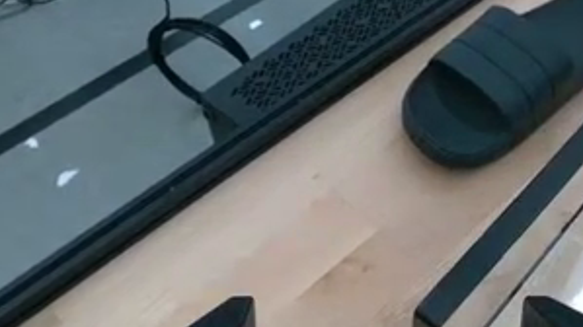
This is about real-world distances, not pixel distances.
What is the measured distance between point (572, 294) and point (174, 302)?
25.0cm

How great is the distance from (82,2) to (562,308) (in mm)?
2180

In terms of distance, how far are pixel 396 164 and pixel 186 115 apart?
1294mm

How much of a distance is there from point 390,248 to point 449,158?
79 millimetres

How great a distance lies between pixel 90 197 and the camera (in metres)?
1.571

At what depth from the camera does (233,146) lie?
0.484 metres

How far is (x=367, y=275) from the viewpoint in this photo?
1.375 feet

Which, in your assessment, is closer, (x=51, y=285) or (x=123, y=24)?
(x=51, y=285)

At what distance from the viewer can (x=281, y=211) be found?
0.459 meters

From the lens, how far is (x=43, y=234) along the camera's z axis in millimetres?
1518

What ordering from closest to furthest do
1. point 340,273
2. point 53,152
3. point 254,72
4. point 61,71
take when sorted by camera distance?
point 340,273 < point 254,72 < point 53,152 < point 61,71

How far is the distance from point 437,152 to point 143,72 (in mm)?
1507

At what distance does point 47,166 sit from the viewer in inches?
65.21

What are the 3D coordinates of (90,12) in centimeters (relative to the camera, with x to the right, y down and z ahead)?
(-62.4, -46.8, 205.5)

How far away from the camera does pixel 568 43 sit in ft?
1.616

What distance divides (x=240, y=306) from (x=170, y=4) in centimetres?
204.6

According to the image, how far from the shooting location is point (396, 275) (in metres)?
0.417

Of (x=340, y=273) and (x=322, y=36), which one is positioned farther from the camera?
(x=322, y=36)

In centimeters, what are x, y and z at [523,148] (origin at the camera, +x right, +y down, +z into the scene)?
(17.8, -1.1, 47.4)

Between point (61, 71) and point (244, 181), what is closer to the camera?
point (244, 181)

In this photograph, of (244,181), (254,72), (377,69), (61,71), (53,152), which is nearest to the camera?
(244,181)

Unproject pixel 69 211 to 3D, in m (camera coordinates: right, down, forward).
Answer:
(-0.532, 0.118, 1.552)

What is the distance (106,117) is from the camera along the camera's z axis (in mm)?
1746
